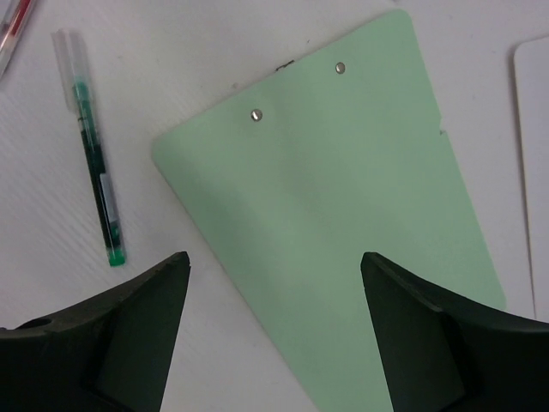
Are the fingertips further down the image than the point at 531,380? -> no
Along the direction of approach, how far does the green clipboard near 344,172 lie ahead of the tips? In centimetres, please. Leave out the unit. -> 11.3
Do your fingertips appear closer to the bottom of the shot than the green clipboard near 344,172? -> yes
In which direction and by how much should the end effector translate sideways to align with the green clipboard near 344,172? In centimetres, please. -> right 5.4
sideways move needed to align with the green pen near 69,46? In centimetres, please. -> left 11.9
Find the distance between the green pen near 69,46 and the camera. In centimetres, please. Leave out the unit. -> 19.5
